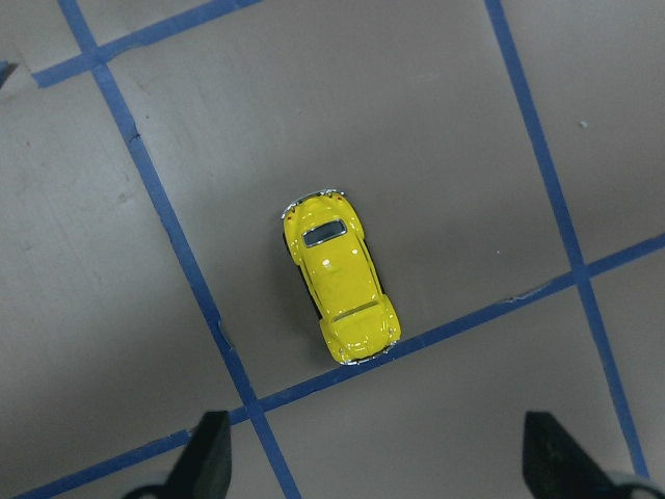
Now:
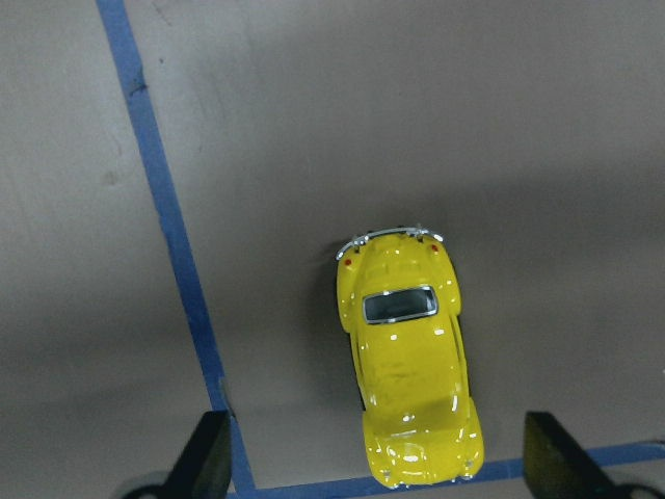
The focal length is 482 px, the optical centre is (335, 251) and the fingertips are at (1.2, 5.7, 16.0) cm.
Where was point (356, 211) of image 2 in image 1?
[288, 188]
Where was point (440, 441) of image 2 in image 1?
[369, 317]
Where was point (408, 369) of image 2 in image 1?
[337, 267]
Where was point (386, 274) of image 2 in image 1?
[312, 218]
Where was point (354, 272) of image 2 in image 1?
[294, 223]
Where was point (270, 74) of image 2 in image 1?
[218, 114]
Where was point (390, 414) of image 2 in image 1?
[332, 300]
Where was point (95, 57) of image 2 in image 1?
[102, 122]
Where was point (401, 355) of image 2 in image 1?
[330, 260]
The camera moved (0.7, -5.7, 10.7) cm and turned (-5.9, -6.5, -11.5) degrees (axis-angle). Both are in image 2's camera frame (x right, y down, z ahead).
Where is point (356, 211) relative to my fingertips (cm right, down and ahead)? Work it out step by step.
Match in image 1: (288, 188)
Lens distortion: small
With the camera's turn undone = (288, 188) rotated by (5.9, 6.5, 11.5) degrees = (361, 134)
Parallax in y = 134 − 211 = -77 px
Pixels from centre = 134 − 251 = -117 px
Depth = (focal length × move down − pixels from centre × move ahead) / parallax = (482 × (-5.7) − (-117) × 10.7) / (-77) = (-2747.4 − (-1251.9)) / (-77) = -1495.5 / (-77) = 19.4 cm
Right of the camera = (x − centre x) × depth / focal length = (356 − 335) × 19.4 / 482 = 0.8 cm
Down from the camera = (y − centre y) × depth / focal length = (211 − 251) × 19.4 / 482 = -1.6 cm
From the fingertips = (right, down, depth) − fingertips = (0.8, -1.6, 19.4) − (1.2, 5.7, 16.0) = (-0.4, -7.3, 3.4) cm
Between the fingers? no
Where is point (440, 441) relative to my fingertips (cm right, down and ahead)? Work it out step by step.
Match in image 1: (369, 317)
Lens distortion: small
With the camera's turn undone = (369, 317) rotated by (5.9, 6.5, 11.5) degrees = (415, 279)
Parallax in y = 279 − 441 = -162 px
Pixels from centre = 279 − 251 = 28 px
Depth = (focal length × move down − pixels from centre × move ahead) / parallax = (482 × (-5.7) − 28 × 10.7) / (-162) = (-2747.4 − 299.6) / (-162) = -3047 / (-162) = 18.8 cm
Right of the camera = (x − centre x) × depth / focal length = (440 − 335) × 18.8 / 482 = 4.1 cm
Down from the camera = (y − centre y) × depth / focal length = (441 − 251) × 18.8 / 482 = 7.4 cm
From the fingertips = (right, down, depth) − fingertips = (4.1, 7.4, 18.8) − (1.2, 5.7, 16.0) = (2.9, 1.7, 2.8) cm
Between the fingers? no
